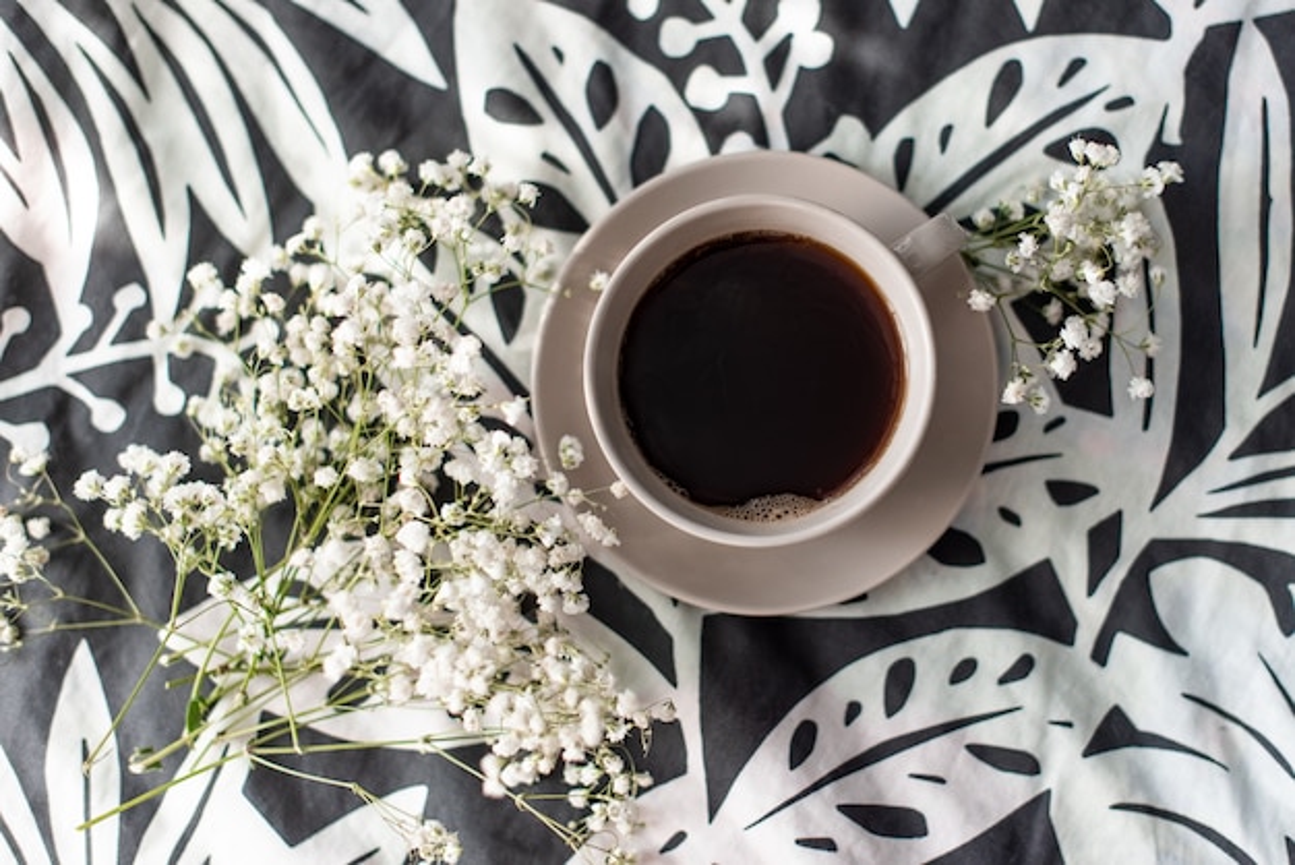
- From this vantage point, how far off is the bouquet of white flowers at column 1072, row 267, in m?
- The distance from the camera to the bouquet of white flowers at column 1072, row 267 is 0.516 metres.
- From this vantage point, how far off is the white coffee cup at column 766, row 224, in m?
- The distance from the camera to the white coffee cup at column 766, row 224 is 0.486 metres.
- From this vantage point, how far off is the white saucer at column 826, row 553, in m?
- The distance from the camera to the white saucer at column 826, row 553 is 0.513 metres.
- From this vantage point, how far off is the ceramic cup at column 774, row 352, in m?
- The distance from the camera to the ceramic cup at column 774, row 352 is 0.511 metres.
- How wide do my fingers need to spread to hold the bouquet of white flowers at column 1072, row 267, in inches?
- The span of the bouquet of white flowers at column 1072, row 267 from edge to edge is 2.2 inches.
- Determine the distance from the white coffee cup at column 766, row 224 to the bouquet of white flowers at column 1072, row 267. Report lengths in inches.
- As the crow flies, the white coffee cup at column 766, row 224 to the bouquet of white flowers at column 1072, row 267 is 3.9 inches.
